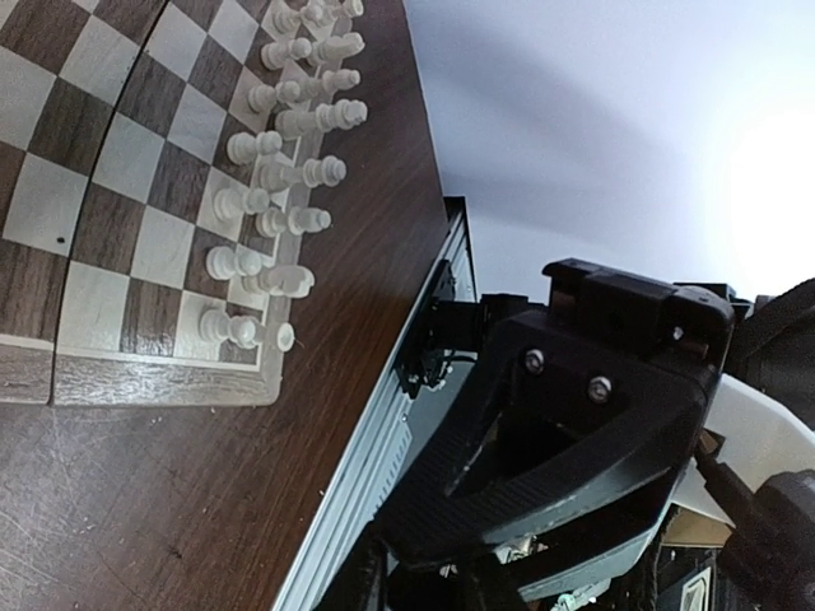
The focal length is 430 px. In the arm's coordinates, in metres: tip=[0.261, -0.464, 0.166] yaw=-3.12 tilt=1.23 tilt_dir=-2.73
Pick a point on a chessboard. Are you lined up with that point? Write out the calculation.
Chessboard: at (117, 164)
Where the gripper would land if lowered vertically: (94, 426)
Offset right in the image ≈ -0.002 m
Offset up in the image ≈ 0.110 m
Image right, in the arm's axes = (cos(yaw), sin(yaw)) = (cos(-3.12), sin(-3.12)) = (-1.000, -0.022)
Image up, in the arm's axes = (-sin(yaw), cos(yaw)) = (0.022, -1.000)
Move = offset right · image right + offset up · image up = -0.002 · (-1.000, -0.022) + 0.110 · (0.022, -1.000) = (0.004, -0.110) m
Goal = tip + move = (0.261, -0.464) + (0.004, -0.110) = (0.265, -0.574) m
Length of the move = √(0.004² + (-0.110)²) = 0.110 m
Lined up (within 0.02 m)? 0.110 ≥ 0.02, so no
